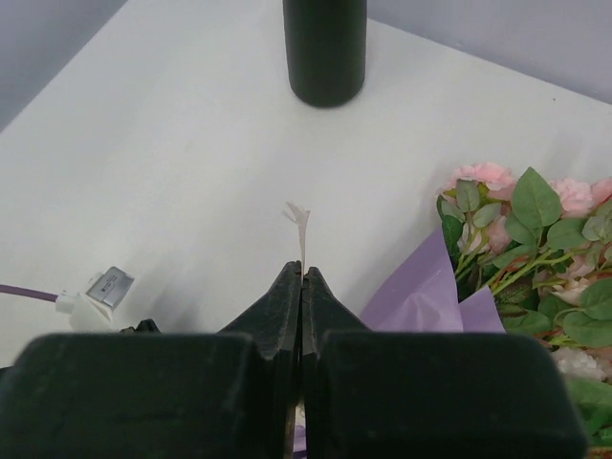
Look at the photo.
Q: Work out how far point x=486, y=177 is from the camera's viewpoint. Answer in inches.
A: 14.3 in
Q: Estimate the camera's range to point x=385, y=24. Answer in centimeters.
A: 53.9 cm
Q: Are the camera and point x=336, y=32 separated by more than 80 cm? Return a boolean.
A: false
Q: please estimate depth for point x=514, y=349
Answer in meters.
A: 0.033 m
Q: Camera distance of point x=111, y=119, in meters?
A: 0.509 m
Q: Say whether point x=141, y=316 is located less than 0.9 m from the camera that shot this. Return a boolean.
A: true
